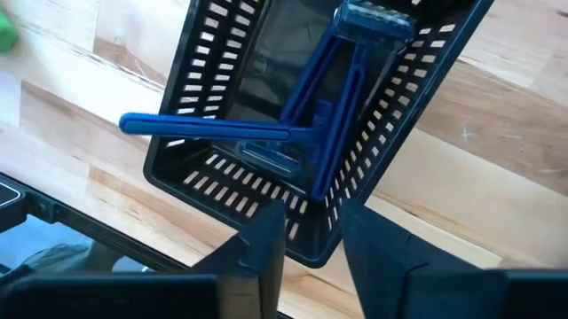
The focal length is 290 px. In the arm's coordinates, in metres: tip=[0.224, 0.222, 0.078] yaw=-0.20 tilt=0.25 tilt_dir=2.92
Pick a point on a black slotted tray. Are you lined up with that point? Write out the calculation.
Black slotted tray: at (277, 191)
Where the gripper would land: (336, 152)
Offset right in the picture ≈ -0.038 m
Offset up in the picture ≈ -0.031 m
Picture right, in the arm's axes = (cos(yaw), sin(yaw)) = (cos(-0.20), sin(-0.20)) = (0.980, -0.199)
Picture up, in the arm's axes = (-sin(yaw), cos(yaw)) = (0.199, 0.980)
Move = offset right × picture right + offset up × picture up = -0.038 × (0.980, -0.199) + (-0.031) × (0.199, 0.980) = (-0.043, -0.023) m
Goal = tip + move = (0.224, 0.222) + (-0.043, -0.023) = (0.181, 0.199) m
Distance to move = √((-0.043)² + (-0.023)²) = 0.049 m
Lined up (within 0.02 m)? 0.049 ≥ 0.02, so no
